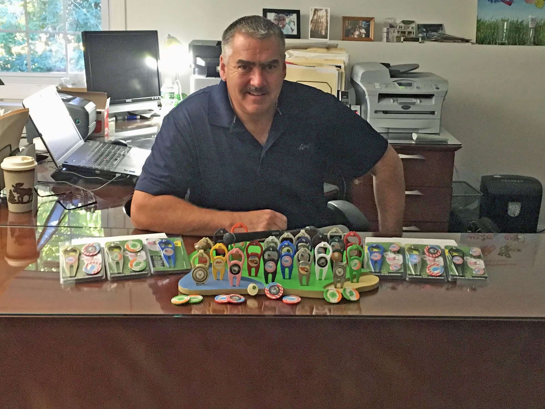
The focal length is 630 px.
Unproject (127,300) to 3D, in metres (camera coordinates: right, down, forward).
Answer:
(-0.28, 0.18, 1.20)

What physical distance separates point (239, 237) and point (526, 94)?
2.87 m

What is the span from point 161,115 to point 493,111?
1.93 metres

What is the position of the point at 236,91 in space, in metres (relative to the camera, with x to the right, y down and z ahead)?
(-0.11, -0.34, 1.87)

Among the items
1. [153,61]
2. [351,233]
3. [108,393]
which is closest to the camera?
[108,393]

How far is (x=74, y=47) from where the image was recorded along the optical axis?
368 cm

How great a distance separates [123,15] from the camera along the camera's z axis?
11.5 ft

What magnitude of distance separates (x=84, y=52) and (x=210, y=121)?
4.87 feet

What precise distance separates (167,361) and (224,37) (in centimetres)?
107

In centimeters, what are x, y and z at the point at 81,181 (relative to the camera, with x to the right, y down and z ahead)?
(-66, -8, 215)

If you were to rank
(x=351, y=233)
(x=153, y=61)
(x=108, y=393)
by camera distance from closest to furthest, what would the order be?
1. (x=108, y=393)
2. (x=351, y=233)
3. (x=153, y=61)

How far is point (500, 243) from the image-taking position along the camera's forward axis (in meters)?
1.54

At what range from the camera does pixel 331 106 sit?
201 cm

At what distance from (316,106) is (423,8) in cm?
190

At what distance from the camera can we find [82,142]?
2457mm

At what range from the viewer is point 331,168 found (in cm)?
209

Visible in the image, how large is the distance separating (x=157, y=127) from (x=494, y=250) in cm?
205

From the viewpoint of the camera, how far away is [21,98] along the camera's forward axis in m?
3.60

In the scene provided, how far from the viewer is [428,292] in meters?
1.27

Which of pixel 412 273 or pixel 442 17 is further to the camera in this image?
pixel 442 17

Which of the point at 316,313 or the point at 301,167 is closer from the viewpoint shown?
the point at 316,313

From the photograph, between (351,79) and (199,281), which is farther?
(351,79)

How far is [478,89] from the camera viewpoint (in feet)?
12.1
